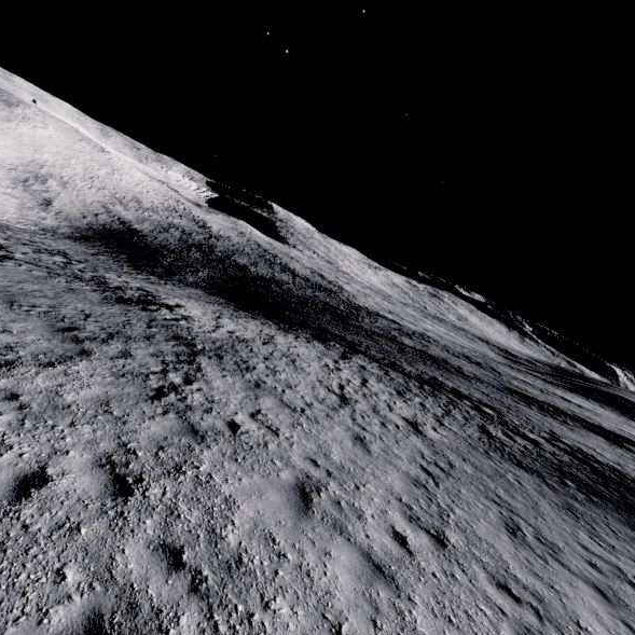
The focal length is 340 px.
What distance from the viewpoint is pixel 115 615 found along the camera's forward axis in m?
3.08

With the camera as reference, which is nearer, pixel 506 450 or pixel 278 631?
pixel 278 631

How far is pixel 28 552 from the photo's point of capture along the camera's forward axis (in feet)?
10.8

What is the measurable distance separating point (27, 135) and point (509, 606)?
106856mm

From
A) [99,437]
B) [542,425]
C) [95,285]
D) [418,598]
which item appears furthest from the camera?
[542,425]

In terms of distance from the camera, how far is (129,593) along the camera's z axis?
3318mm

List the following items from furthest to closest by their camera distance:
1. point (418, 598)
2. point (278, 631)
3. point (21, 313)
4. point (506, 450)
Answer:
point (506, 450) > point (21, 313) > point (418, 598) > point (278, 631)

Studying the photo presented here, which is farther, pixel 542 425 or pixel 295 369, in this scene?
pixel 542 425

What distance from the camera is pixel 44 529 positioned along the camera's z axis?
11.8 ft

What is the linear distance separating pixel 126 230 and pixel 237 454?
7623 centimetres

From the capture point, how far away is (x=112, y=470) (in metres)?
4.89

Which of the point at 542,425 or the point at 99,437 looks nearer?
the point at 99,437

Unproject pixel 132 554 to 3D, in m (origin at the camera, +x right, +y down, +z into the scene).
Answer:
(-2.09, 2.68, 3.73)

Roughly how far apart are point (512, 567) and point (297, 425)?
18.2 feet

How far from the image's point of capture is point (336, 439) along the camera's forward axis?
9.61 meters

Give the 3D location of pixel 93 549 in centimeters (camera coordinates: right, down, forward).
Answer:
(-246, 254, 361)

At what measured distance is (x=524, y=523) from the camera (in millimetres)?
9137

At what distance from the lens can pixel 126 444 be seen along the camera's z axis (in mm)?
5614

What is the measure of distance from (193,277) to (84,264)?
69.2 ft

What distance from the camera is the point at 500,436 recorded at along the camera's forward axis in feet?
59.4

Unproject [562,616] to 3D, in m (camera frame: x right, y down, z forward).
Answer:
(4.24, 5.20, 5.97)

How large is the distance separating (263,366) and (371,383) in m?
7.58

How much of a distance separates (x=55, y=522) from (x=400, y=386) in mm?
19864
